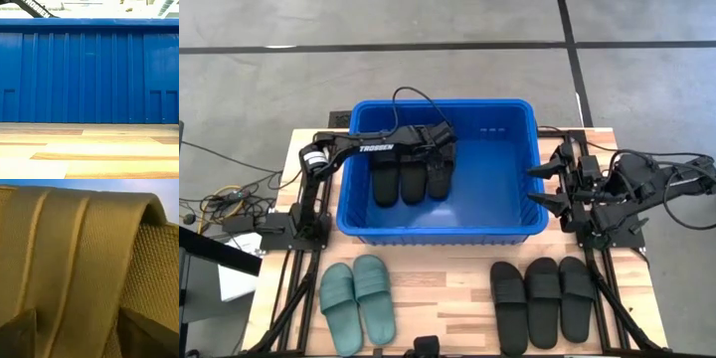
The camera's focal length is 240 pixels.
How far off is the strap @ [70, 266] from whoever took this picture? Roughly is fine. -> I'd say 11 cm.
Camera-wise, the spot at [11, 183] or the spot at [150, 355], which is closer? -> The spot at [150, 355] is closest.
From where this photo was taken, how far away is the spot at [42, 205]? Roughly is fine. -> 12 cm, roughly.
